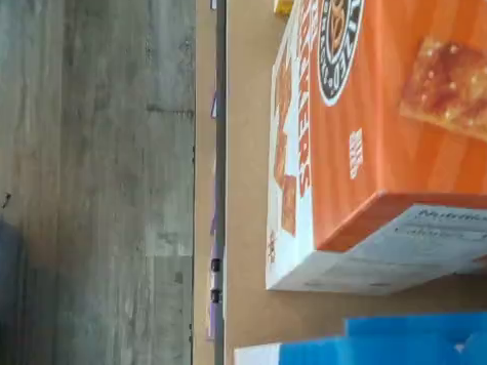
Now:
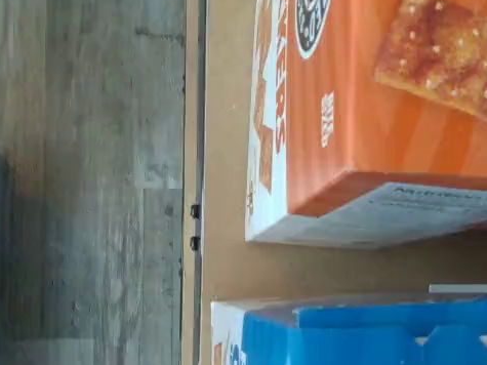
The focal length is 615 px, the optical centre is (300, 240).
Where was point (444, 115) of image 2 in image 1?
[463, 142]
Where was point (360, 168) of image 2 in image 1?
[390, 191]
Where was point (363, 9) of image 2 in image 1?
[386, 54]
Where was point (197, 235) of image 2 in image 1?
[218, 288]
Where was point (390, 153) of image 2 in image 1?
[416, 176]
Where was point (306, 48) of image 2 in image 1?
[330, 96]
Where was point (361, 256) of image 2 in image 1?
[378, 302]
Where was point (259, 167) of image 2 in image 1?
[281, 215]
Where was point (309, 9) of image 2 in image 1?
[332, 62]
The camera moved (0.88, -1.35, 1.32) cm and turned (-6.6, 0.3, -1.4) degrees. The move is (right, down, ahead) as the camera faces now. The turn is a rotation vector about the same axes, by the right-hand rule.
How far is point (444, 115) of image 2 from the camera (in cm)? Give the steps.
Match in image 1: (463, 142)
Lens distortion: small
Corrected for the turn = (463, 142) rotated by (6.6, -0.3, 1.4) degrees = (467, 72)
Parallax in y = 72 - 115 = -43 px
Pixels from centre = 72 - 240 = -168 px
Depth = (focal length * move down - pixels from centre * move ahead) / parallax = (615 * (-1.35) - (-168) * 1.32) / (-43) = (-830.25 - (-221.76)) / (-43) = -608.49 / (-43) = 14.2 cm
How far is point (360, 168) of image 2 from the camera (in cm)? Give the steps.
Match in image 1: (390, 191)
Lens distortion: small
Corrected for the turn = (390, 191) rotated by (6.6, -0.3, 1.4) degrees = (390, 121)
Parallax in y = 121 - 168 = -47 px
Pixels from centre = 121 - 240 = -119 px
Depth = (focal length * move down - pixels from centre * move ahead) / parallax = (615 * (-1.35) - (-119) * 1.32) / (-47) = (-830.25 - (-157.08)) / (-47) = -673.17 / (-47) = 14.3 cm
